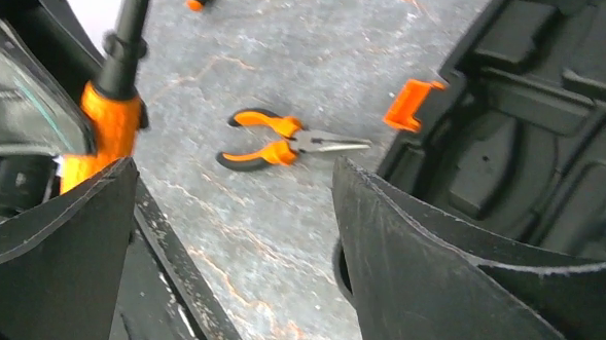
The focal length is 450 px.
Which direction, left or right, would a camera pan that heads toward the big orange-handled screwdriver at [110, 103]? Format: JSON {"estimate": "left"}
To spot the big orange-handled screwdriver at [110, 103] near the end of an edge-to-edge sweep of the photo, should the sweep begin at the right or left edge? Format: JSON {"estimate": "right"}
